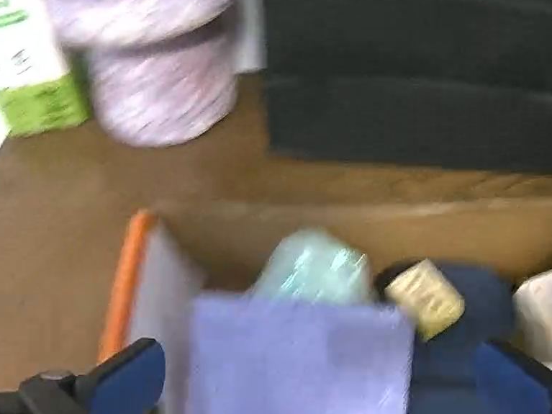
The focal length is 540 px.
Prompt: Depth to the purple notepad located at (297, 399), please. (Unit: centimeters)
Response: About 21.1 cm.

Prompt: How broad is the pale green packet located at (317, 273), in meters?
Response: About 0.033 m.

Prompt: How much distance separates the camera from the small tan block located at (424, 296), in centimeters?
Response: About 24.1 cm.

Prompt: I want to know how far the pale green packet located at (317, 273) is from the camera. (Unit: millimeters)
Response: About 234 mm.

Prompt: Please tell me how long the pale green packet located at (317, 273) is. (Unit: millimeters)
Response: About 47 mm.

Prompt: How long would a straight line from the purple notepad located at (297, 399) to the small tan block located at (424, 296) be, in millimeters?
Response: About 75 mm.

